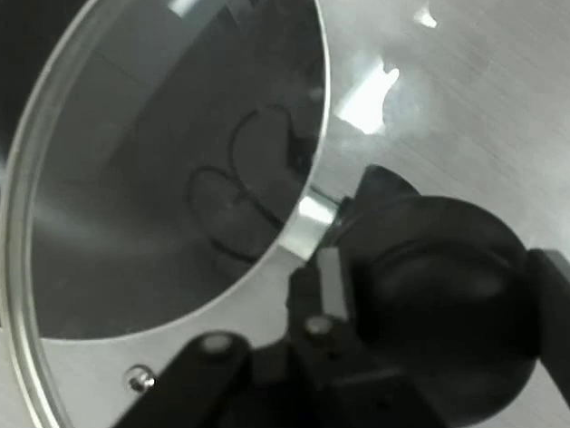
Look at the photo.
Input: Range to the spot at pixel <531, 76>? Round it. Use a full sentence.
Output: Relative to the camera, the spot at pixel <531, 76> sits at a depth of 15 inches.
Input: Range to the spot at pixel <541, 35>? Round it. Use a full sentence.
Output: Relative to the camera, the spot at pixel <541, 35> sits at a depth of 14 inches.
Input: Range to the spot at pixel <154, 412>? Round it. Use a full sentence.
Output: Relative to the camera, the spot at pixel <154, 412> sits at a depth of 4 inches.
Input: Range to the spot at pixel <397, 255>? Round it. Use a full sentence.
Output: Relative to the camera, the spot at pixel <397, 255> sits at a depth of 6 inches.
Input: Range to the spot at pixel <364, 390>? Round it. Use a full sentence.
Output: Relative to the camera, the spot at pixel <364, 390> sits at a depth of 4 inches.
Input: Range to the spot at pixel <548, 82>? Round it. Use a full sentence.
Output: Relative to the camera, the spot at pixel <548, 82> sits at a depth of 15 inches.
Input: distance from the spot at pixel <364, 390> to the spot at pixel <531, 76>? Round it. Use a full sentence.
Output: The direct distance between the spot at pixel <364, 390> and the spot at pixel <531, 76> works out to 13 inches.
